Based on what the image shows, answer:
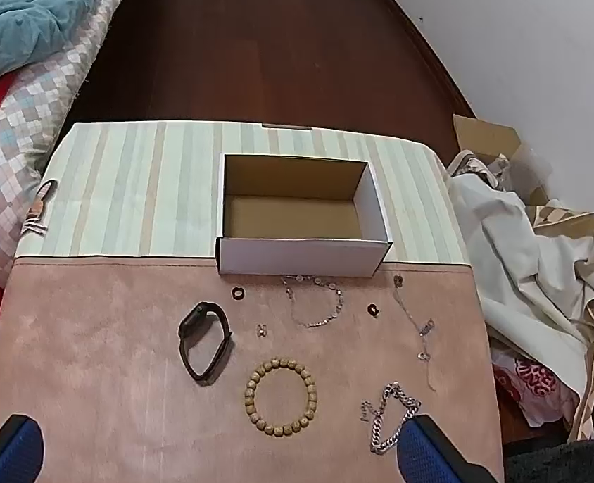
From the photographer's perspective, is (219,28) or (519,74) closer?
(519,74)

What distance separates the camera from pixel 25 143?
1.811 ft

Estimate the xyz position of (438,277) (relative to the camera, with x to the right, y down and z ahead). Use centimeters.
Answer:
(18.0, 4.1, 52.5)

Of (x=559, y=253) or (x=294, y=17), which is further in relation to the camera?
(x=294, y=17)

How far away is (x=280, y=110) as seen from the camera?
1.374m

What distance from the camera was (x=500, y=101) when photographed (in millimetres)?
1267

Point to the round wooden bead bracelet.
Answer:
(281, 398)

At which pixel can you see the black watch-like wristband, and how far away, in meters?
(205, 340), 0.428 meters

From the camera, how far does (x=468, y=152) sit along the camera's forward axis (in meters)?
1.068

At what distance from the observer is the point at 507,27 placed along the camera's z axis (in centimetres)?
115.3

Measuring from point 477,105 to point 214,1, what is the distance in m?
1.291

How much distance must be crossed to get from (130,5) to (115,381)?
6.532 ft

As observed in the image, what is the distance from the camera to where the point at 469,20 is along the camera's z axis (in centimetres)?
136.6

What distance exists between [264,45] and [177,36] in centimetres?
36.1

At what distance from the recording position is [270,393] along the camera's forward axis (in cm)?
40.7

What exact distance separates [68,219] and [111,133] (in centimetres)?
16.7

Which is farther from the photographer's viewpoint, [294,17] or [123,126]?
[294,17]

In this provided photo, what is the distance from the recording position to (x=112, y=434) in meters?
0.354

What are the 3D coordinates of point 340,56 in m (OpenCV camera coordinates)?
(0.203, -0.755, 1.658)
